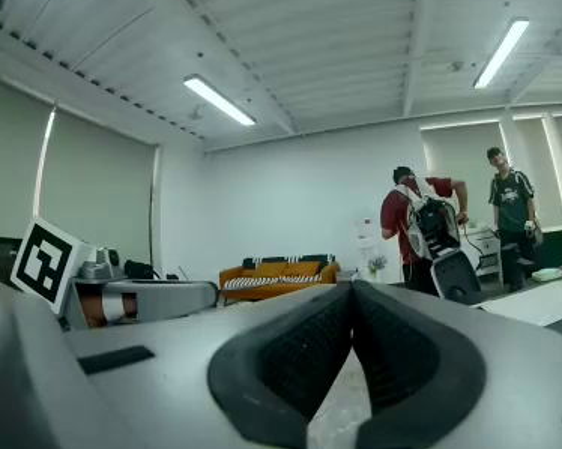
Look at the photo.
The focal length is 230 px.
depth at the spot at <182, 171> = 4.1 meters.
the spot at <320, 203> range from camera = 3.7 meters.
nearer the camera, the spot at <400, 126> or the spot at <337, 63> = The spot at <337, 63>.
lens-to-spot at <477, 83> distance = 1.6 meters.
